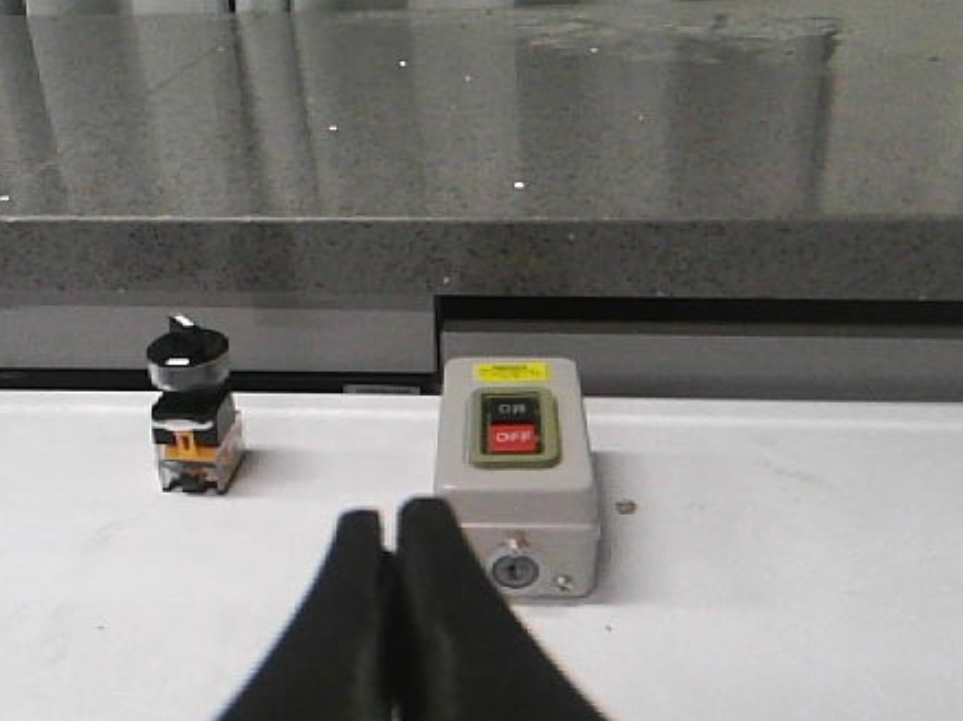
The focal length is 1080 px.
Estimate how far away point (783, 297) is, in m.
0.488
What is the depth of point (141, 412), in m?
0.534
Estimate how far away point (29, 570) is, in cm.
42.6
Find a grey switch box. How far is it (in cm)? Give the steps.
Position in the image: (515, 475)
Edges: (436, 477), (592, 477)
Size in pixels = 592 - 436 = 156 px
Actual size ≈ 5.5 cm
Depth = focal length × actual size / size in pixels = 1080 × 5.5 / 156 = 38.1 cm
